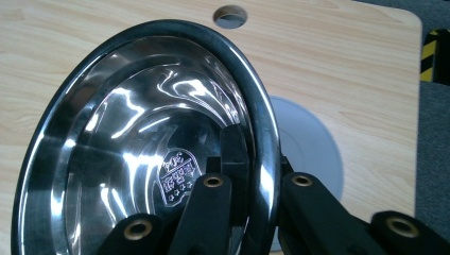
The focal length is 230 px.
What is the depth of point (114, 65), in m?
0.15
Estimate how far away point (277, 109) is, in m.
0.26
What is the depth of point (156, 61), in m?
0.15
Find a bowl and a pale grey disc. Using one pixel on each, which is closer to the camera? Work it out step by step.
Bowl: at (142, 143), depth ≈ 17.0 cm
Pale grey disc: at (310, 148), depth ≈ 23.7 cm
Compare the depths: 17.0 < 23.7
Answer: bowl
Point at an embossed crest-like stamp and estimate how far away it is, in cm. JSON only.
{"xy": [179, 173], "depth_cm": 15.8}
